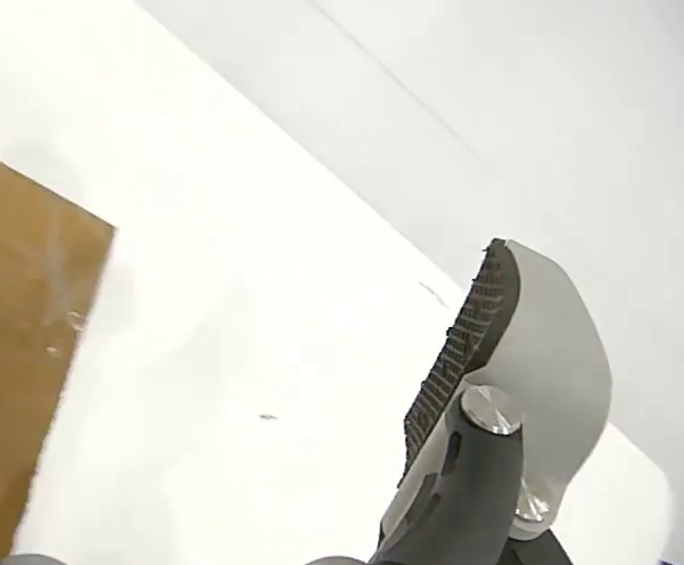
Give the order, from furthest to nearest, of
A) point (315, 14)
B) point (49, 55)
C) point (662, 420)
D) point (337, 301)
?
point (662, 420)
point (315, 14)
point (337, 301)
point (49, 55)

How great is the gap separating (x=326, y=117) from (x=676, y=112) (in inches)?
51.21

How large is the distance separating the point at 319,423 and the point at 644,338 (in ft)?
5.348

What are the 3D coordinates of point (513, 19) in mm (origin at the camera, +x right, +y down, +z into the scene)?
(414, -643, 1429)

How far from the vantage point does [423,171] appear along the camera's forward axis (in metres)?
1.253

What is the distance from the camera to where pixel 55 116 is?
0.812 feet

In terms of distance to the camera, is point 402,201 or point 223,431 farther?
point 402,201

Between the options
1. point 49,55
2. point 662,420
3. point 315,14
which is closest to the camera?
point 49,55

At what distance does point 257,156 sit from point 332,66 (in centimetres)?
87.4

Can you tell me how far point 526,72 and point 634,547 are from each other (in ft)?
3.908

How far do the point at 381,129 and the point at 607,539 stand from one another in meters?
0.860

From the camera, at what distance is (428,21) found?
1.269 m

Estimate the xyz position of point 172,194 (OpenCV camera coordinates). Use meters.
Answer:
(-0.097, -0.045, 0.285)

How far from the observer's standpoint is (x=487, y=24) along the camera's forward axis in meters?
1.378

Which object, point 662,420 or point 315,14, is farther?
point 662,420

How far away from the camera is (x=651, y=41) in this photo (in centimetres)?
177.8

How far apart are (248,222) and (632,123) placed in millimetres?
1692

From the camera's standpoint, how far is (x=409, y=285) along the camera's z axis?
15.08 inches

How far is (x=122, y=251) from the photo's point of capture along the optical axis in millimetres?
270

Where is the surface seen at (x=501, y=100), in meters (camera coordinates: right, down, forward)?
(0.366, -0.429, 1.404)

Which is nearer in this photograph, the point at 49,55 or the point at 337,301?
the point at 49,55

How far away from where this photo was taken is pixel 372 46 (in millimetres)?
1181

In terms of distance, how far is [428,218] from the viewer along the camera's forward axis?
4.133 ft
